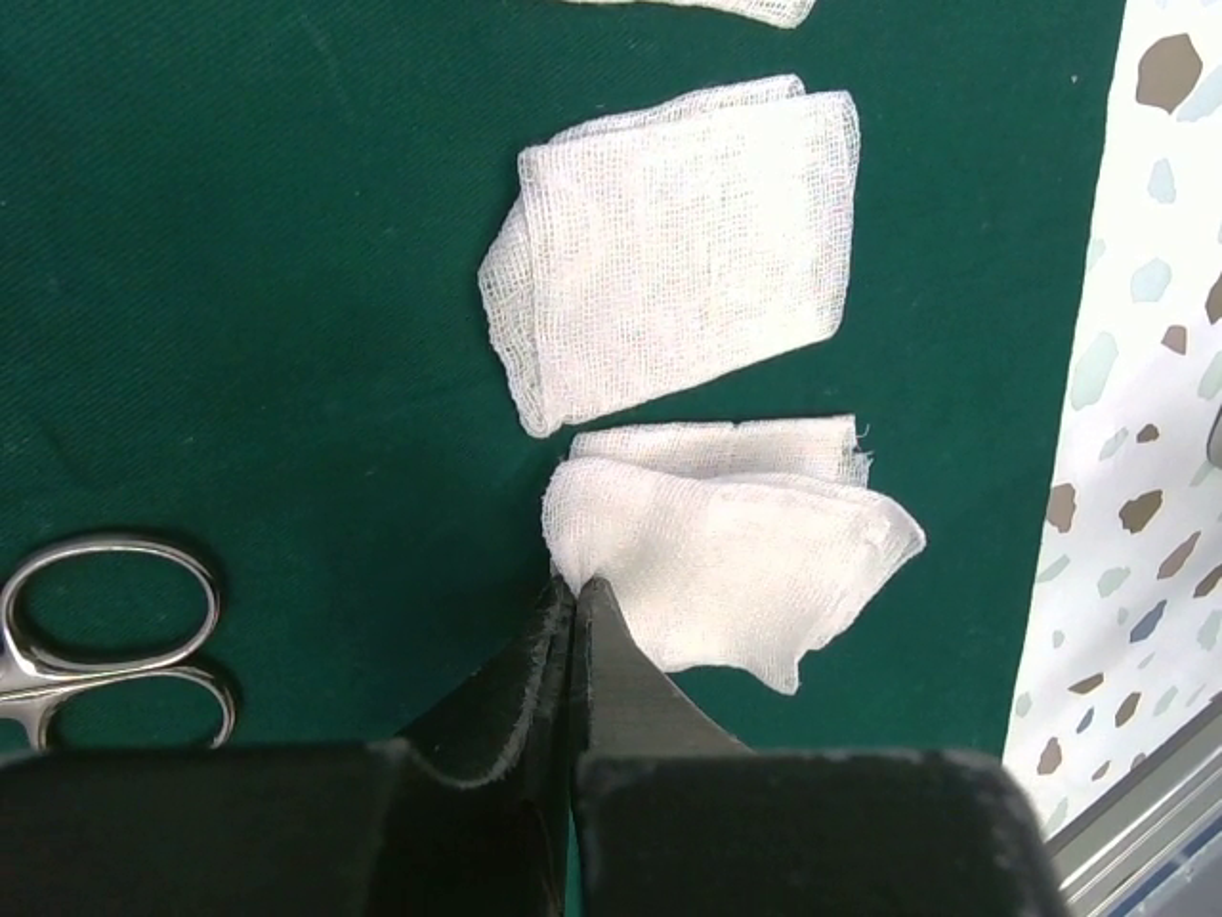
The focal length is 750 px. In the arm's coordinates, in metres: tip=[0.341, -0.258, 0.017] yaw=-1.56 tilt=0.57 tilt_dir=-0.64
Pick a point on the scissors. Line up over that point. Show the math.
Scissors: at (41, 679)
Going straight down, the gripper lands at: (577, 580)
Offset right in the picture ≈ -0.089 m
Offset up in the picture ≈ 0.004 m
Picture right, in the arm's axes = (cos(yaw), sin(yaw)) = (cos(-1.56), sin(-1.56)) = (0.011, -1.000)
Picture up, in the arm's axes = (-sin(yaw), cos(yaw)) = (1.000, 0.011)
Move = offset right × picture right + offset up × picture up = -0.089 × (0.011, -1.000) + 0.004 × (1.000, 0.011) = (0.003, 0.089) m
Target = tip + move = (0.341, -0.258) + (0.003, 0.089) = (0.344, -0.169) m
Length of the move = √(0.003² + 0.089²) = 0.089 m
Lined up before moving (within 0.02 m)? 0.089 ≥ 0.02, so no
